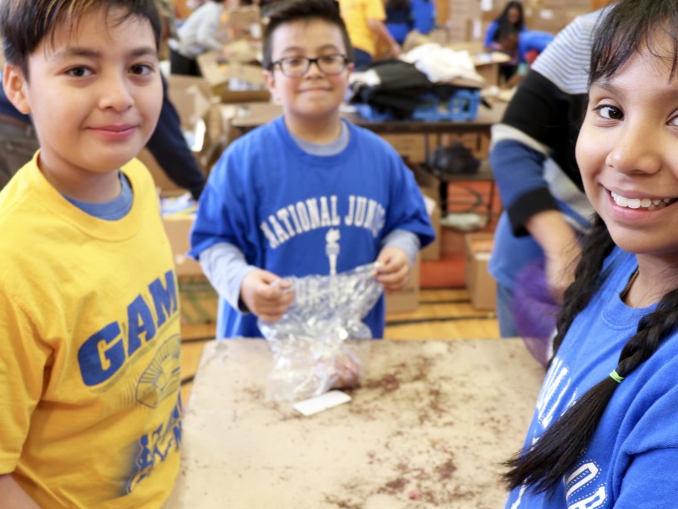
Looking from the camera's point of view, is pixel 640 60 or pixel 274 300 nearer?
pixel 640 60

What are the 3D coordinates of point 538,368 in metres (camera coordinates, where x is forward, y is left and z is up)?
(1.66, -0.45, -0.25)

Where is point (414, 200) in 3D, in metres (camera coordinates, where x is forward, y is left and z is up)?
(2.08, -0.21, 0.15)

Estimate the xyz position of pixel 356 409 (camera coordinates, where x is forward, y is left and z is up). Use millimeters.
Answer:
(1506, -36, -314)

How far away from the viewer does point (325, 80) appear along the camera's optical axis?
6.37ft

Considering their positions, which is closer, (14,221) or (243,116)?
(14,221)

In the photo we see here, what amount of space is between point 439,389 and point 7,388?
35.8 inches

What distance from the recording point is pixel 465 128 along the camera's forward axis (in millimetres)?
4692

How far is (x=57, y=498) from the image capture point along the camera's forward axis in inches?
41.9

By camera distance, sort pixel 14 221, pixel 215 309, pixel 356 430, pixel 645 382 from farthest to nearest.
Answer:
1. pixel 215 309
2. pixel 356 430
3. pixel 14 221
4. pixel 645 382

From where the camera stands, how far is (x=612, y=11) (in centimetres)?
75

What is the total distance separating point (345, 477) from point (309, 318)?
0.47 meters

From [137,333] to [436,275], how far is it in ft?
11.7

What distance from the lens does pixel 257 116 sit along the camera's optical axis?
4.52 m

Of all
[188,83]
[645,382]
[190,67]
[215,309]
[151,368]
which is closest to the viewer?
[645,382]

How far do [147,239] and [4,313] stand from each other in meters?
0.36

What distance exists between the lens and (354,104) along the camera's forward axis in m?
4.89

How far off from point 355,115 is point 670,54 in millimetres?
4165

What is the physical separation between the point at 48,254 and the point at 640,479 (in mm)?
787

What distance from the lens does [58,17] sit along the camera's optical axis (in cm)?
108

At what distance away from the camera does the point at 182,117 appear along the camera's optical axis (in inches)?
196

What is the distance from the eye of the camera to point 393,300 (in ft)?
13.4

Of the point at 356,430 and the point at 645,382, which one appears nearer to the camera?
the point at 645,382
